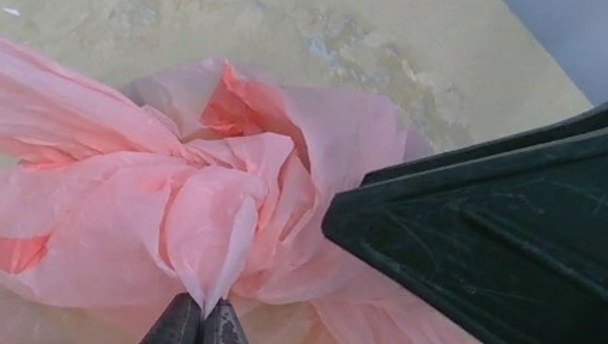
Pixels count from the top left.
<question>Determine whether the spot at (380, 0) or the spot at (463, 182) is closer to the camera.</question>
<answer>The spot at (463, 182)</answer>
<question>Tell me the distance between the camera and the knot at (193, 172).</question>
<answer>6.3 inches</answer>
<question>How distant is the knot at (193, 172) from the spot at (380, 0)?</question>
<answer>11.0 inches</answer>
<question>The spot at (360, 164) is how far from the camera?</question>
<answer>7.0 inches</answer>
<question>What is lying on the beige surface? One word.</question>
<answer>Bag</answer>
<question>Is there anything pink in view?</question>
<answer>Yes, there is something pink in view.</answer>
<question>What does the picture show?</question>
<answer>A knotted, thin pink plastic bag lies on a worn beige surface, with dark gripper jaws at the right and bottom edges.</answer>
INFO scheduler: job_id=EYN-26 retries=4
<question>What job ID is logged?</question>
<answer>The job ID is EYN-26.</answer>
